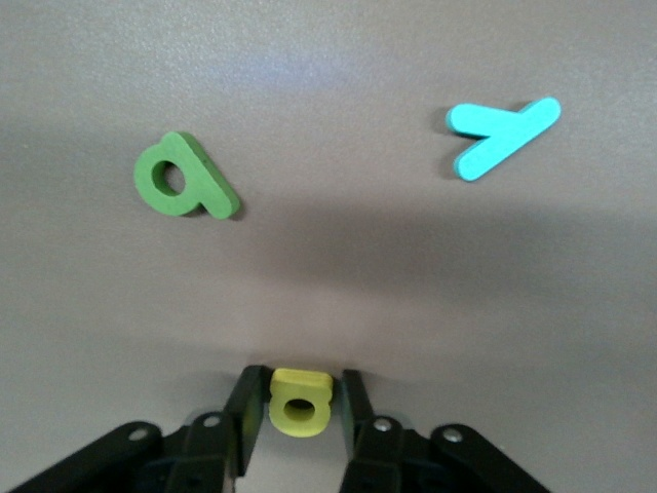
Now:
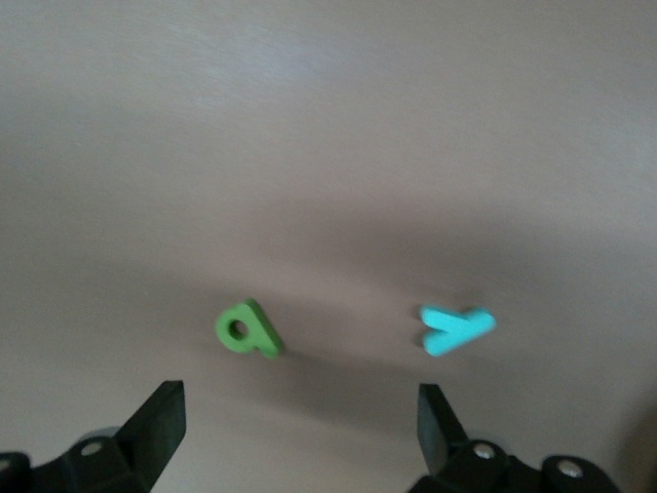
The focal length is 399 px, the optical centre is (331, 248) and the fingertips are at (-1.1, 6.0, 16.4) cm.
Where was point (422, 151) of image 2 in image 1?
out of view
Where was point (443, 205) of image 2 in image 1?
out of view
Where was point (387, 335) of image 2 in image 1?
[398, 164]
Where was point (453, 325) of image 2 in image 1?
[497, 124]
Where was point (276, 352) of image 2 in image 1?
[231, 209]
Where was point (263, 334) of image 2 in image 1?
[208, 181]
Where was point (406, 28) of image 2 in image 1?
out of view
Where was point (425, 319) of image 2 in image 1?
[453, 124]
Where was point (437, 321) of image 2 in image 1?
[473, 123]
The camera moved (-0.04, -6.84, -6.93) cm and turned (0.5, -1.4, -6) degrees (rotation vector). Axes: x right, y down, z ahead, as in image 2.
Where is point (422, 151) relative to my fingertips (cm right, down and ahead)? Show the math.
In image 1: out of view, so can't triangulate
Depth ~ 17.9 cm
Right of the camera = (x - centre x) * depth / focal length = (422 - 331) * 17.9 / 399 = 4.1 cm
Down from the camera = (y - centre y) * depth / focal length = (151 - 248) * 17.9 / 399 = -4.4 cm
From the fingertips = (right, down, depth) - fingertips = (4.1, -4.4, 17.9) - (-1.1, 6.0, 16.4) = (5.2, -10.4, 1.5) cm
Would the fingertips close on that exact spot? no
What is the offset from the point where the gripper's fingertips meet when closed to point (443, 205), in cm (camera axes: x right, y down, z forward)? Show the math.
In image 1: out of view, so can't triangulate
Depth ~ 18.4 cm
Right of the camera = (x - centre x) * depth / focal length = (443 - 331) * 18.4 / 399 = 5.2 cm
Down from the camera = (y - centre y) * depth / focal length = (205 - 248) * 18.4 / 399 = -2.0 cm
From the fingertips = (right, down, depth) - fingertips = (5.2, -2.0, 18.4) - (-1.1, 6.0, 16.4) = (6.3, -8.0, 2.0) cm
Would the fingertips close on that exact spot? no
